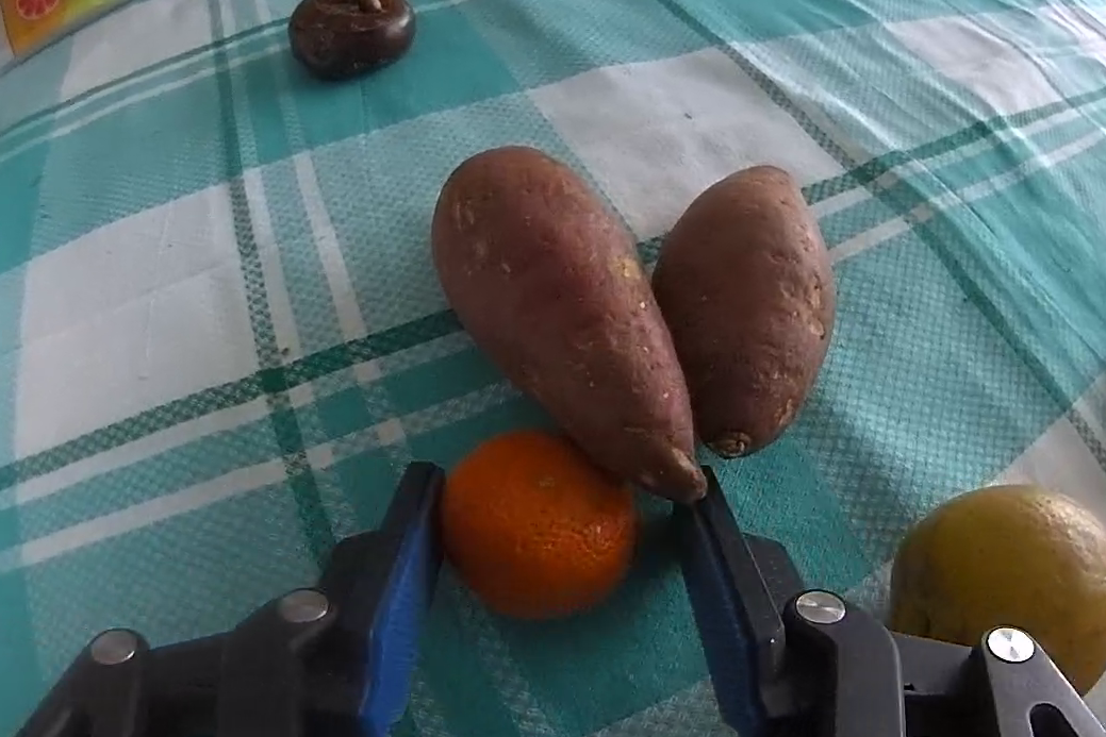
(1) Point to an orange, then give the depth in cm. If something is missing from the image, reply "unknown".
Solution: (538,522), 10.1 cm
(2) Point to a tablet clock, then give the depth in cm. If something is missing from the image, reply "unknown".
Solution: unknown
